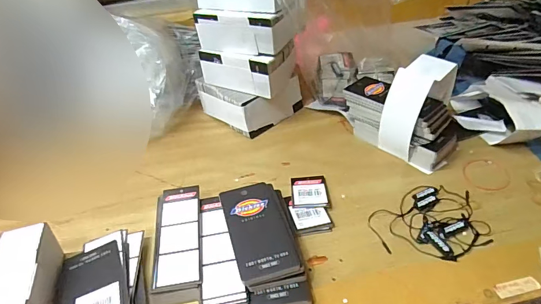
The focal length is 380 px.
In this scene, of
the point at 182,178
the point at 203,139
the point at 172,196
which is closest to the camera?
the point at 172,196

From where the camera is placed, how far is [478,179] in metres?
0.418

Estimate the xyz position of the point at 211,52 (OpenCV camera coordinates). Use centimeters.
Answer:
(-7.7, -13.1, 50.0)

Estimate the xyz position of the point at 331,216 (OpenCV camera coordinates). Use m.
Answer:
(0.062, 0.065, 0.386)

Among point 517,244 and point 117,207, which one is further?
point 117,207

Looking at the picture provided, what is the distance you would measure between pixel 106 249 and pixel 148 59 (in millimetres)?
243

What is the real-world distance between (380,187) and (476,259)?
11.6 centimetres

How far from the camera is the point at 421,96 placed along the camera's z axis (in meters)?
0.410

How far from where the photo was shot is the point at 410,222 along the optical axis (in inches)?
14.66

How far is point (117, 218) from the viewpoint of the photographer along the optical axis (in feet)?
1.339

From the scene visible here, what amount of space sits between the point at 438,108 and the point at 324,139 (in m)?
0.139

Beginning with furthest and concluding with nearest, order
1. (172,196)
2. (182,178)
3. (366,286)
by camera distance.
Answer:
(182,178), (172,196), (366,286)

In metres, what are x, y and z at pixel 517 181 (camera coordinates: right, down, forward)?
(0.268, 0.032, 0.413)

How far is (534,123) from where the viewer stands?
1.386 feet

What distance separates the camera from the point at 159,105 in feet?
1.696

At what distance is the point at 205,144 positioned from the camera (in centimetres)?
50.6

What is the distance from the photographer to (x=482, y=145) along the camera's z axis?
18.19 inches

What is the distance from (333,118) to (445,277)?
0.267 metres

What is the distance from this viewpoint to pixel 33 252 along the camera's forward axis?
0.317 metres

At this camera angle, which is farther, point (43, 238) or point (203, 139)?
point (203, 139)

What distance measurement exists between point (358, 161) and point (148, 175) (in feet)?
0.822

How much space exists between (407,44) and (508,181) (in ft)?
1.390

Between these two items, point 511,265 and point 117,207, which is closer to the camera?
point 511,265
